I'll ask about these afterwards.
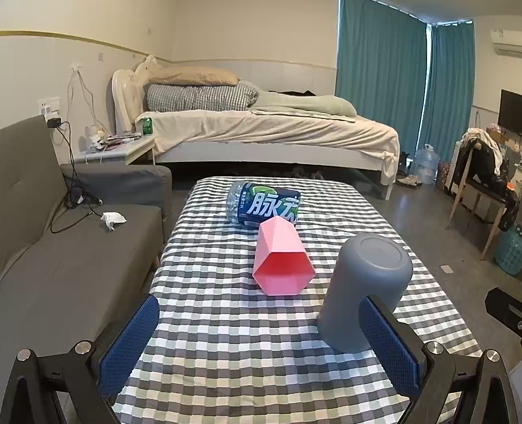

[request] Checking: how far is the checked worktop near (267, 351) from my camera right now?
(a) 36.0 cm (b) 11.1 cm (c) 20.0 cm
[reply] c
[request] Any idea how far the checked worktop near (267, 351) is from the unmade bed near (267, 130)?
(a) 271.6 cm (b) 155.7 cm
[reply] b
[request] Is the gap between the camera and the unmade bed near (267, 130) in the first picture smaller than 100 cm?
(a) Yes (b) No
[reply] b
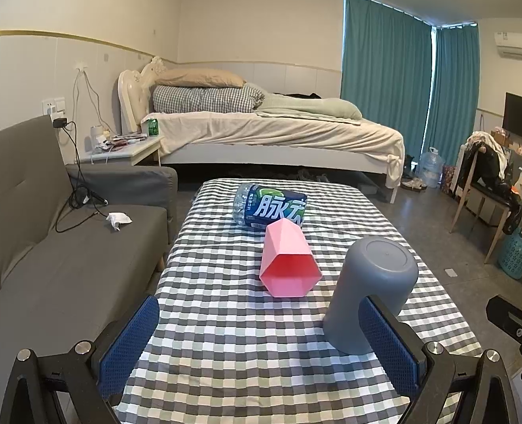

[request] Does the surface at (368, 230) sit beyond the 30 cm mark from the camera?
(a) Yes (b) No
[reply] a
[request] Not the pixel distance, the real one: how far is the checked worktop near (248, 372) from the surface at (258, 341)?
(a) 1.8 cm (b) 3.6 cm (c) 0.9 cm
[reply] b
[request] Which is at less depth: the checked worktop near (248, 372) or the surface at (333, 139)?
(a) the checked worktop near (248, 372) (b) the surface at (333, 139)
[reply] a
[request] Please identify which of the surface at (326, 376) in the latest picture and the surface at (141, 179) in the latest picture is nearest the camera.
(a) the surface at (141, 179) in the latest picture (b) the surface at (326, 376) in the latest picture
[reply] b
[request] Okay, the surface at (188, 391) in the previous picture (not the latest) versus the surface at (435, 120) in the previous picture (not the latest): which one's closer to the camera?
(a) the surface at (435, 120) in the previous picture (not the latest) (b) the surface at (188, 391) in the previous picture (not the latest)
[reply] b
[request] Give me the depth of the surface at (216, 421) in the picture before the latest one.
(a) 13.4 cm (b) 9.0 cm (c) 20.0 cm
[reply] a
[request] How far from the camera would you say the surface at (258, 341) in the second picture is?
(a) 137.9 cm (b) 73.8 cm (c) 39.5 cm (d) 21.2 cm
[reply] d
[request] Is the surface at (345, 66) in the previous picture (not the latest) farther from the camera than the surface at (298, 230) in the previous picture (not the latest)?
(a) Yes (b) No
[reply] a
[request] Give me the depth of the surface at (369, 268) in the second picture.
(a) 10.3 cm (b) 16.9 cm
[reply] b
